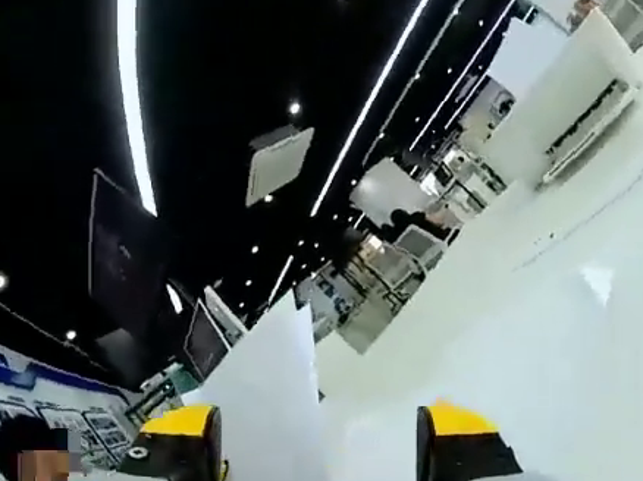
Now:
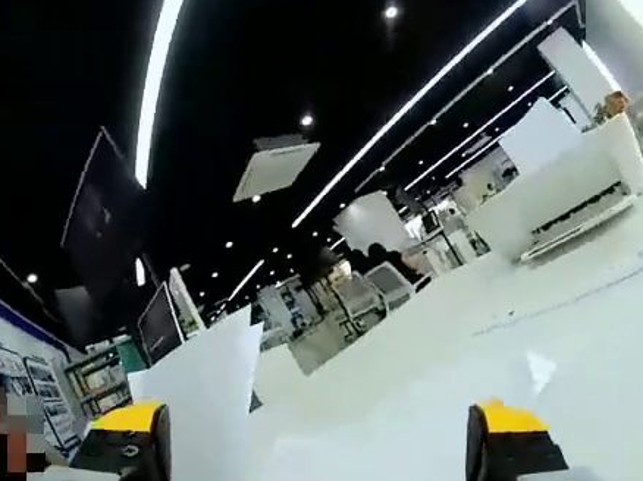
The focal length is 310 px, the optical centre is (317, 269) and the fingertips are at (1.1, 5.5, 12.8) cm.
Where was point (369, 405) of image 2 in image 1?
[432, 367]
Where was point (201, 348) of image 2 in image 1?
[250, 348]
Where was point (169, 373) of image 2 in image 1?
[221, 383]
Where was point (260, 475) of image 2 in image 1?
[342, 465]
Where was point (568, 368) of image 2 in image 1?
[625, 273]
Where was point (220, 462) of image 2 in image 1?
[292, 464]
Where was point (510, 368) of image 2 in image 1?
[566, 289]
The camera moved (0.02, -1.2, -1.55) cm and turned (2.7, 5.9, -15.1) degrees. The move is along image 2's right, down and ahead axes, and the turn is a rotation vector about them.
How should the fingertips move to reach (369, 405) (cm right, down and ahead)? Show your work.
In image 1: (432, 367)
Lens distortion: too large to triangulate
Depth ≈ 35.9 cm
Right of the camera ≈ 6.5 cm
Down from the camera ≈ 17.1 cm
From the fingertips = (right, down, depth) - fingertips = (6.5, 17.1, 35.9) - (1.1, 5.5, 12.8) = (5.4, 11.6, 23.1) cm
Would the fingertips close on that exact spot? no
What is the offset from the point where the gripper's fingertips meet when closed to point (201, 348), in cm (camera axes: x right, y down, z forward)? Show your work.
In image 1: (250, 348)
Lens distortion: too large to triangulate
Depth ≈ 21.7 cm
Right of the camera ≈ -8.7 cm
Down from the camera ≈ 6.0 cm
From the fingertips = (right, down, depth) - fingertips = (-8.7, 6.0, 21.7) - (1.1, 5.5, 12.8) = (-9.8, 0.5, 8.9) cm
Would the fingertips close on that exact spot? no
